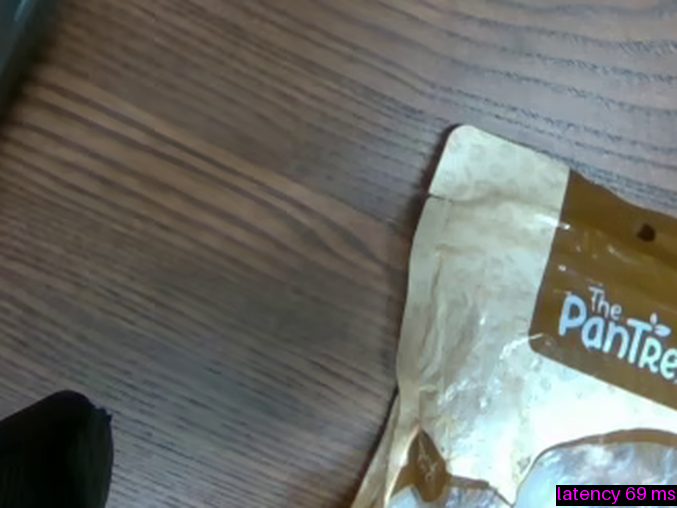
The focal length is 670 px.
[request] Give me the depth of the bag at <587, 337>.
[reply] 8.4 inches
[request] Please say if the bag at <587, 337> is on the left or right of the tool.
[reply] right
